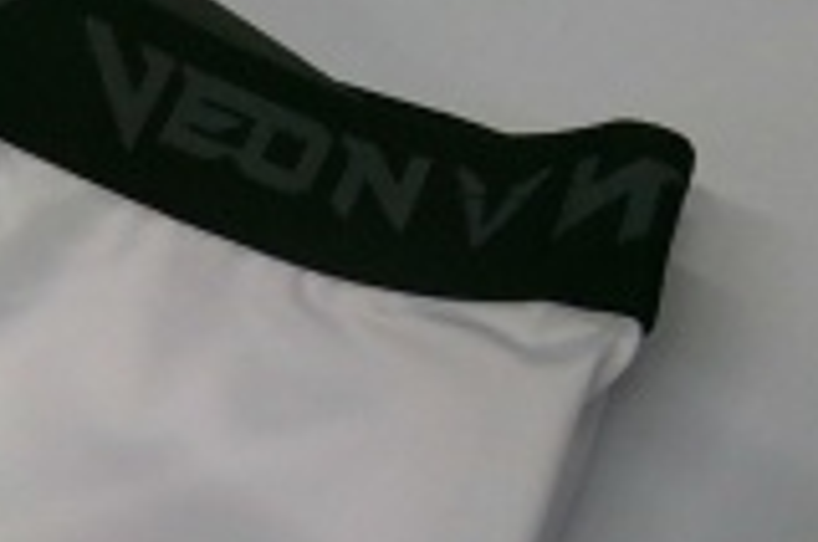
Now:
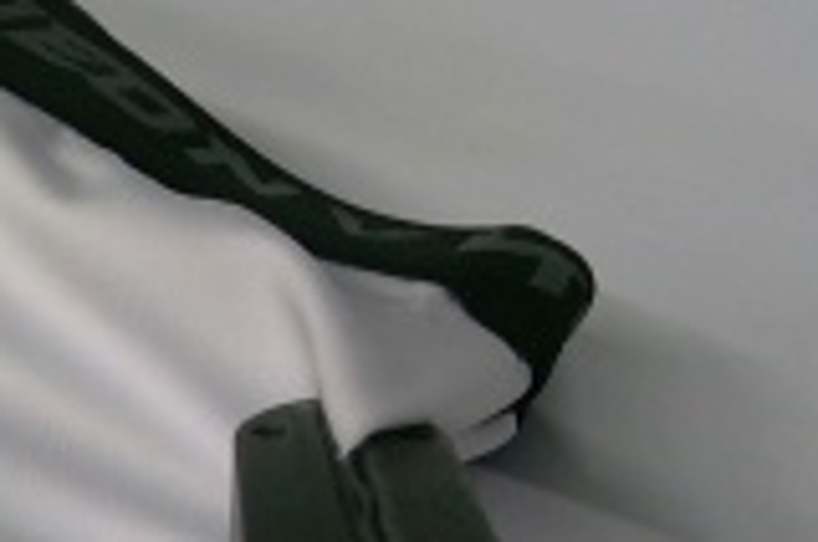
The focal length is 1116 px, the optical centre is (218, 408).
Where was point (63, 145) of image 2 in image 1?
moved
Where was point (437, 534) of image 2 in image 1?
on the gripper
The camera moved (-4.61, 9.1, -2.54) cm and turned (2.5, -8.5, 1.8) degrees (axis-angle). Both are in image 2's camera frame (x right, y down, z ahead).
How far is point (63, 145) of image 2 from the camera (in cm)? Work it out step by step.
In image 1: it moved, so can't triangulate
Estimated depth: about 15.2 cm
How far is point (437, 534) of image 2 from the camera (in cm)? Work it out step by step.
In image 1: it moves with the camera, so can't triangulate
Estimated depth: about 8.1 cm
